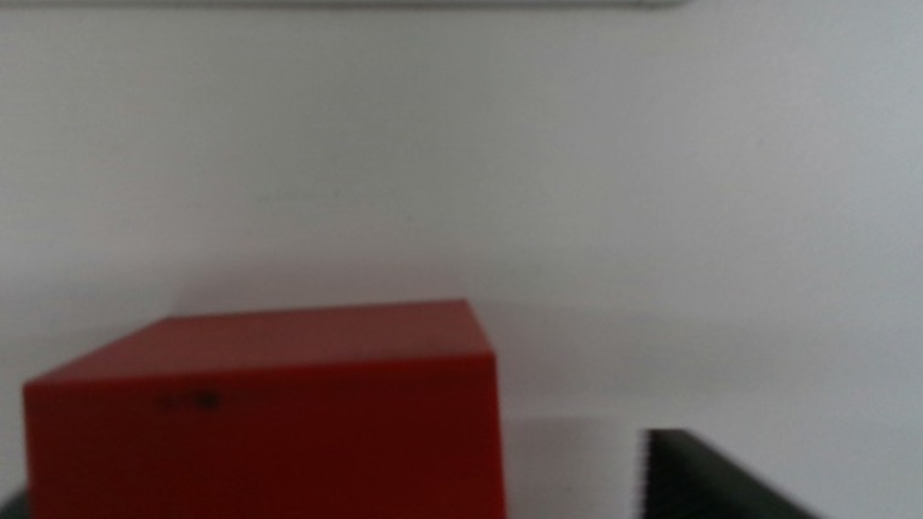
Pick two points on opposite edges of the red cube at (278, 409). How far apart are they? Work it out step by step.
Actual size ~ 5.8 cm
Opposite edges: (24, 409), (498, 409)
Apparent size = 498 - 24 = 474 px
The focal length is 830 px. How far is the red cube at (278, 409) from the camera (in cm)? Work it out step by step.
Distance from the camera = focal length * actual size / apparent size = 830 * 5.8 / 474 = 10.2 cm
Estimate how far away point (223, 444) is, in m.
0.097
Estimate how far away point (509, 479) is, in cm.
15.3
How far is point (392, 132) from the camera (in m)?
0.149
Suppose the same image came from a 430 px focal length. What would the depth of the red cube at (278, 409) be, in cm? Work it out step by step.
Distance from the camera = focal length * actual size / apparent size = 430 * 5.8 / 474 = 5.3 cm
